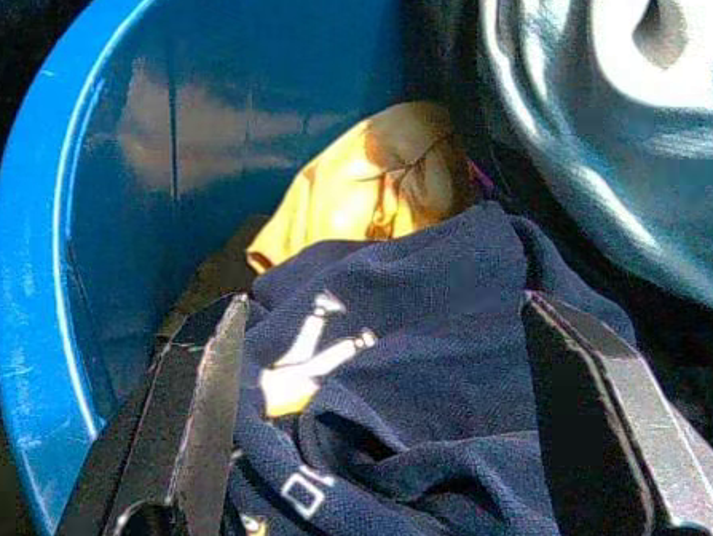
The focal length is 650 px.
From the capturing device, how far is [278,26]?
0.243 meters

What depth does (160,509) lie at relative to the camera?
0.224 ft

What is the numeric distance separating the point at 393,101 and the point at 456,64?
0.210 feet

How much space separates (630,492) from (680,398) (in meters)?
0.197

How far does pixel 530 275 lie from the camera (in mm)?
241

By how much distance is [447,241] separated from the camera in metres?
0.237

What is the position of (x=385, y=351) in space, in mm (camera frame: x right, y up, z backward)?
(9, -28, -220)

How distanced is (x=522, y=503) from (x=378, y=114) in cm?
20.0

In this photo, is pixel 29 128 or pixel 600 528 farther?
pixel 29 128

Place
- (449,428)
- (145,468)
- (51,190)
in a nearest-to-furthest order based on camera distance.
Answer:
1. (145,468)
2. (51,190)
3. (449,428)

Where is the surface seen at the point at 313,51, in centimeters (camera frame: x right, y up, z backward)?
(-1.8, 9.0, -26.6)

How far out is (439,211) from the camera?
0.981 ft

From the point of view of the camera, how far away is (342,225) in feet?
0.986

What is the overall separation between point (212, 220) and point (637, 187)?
0.168 m

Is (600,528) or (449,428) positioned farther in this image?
(449,428)

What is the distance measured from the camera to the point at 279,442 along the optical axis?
19.0 cm

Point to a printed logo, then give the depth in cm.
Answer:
[292, 385], 21.1 cm

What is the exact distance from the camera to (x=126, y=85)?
0.174 metres
